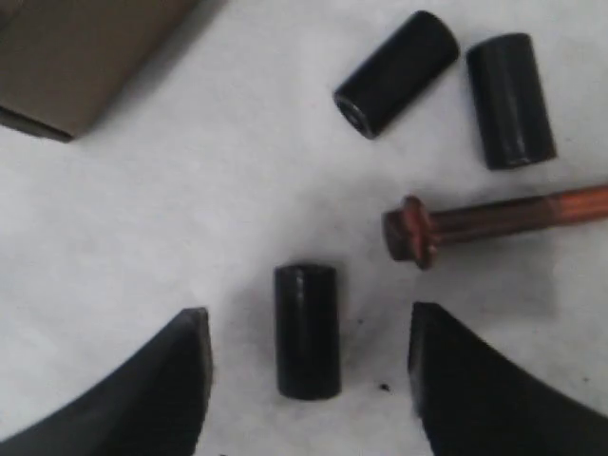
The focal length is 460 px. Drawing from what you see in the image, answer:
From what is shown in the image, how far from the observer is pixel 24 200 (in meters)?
0.148

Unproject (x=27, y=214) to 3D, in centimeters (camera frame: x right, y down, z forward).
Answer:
(-8.5, 0.1, 14.7)

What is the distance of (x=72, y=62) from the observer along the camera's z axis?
0.127 meters

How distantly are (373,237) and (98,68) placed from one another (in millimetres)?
97

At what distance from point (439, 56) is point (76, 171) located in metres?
0.118

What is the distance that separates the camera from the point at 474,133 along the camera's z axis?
151 millimetres

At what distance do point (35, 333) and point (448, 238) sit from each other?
129mm

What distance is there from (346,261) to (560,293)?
0.220ft

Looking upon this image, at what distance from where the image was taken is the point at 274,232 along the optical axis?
0.147m

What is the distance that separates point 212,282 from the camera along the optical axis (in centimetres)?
14.6

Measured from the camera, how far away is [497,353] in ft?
0.293

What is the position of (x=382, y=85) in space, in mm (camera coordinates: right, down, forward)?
(25, -37, 138)

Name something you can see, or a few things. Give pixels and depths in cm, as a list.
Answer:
- copper bolt (494, 219): 13.8 cm
- loose black sleeve (308, 331): 13.0 cm

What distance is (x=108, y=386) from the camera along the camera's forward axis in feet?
0.264

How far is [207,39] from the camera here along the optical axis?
0.153 metres
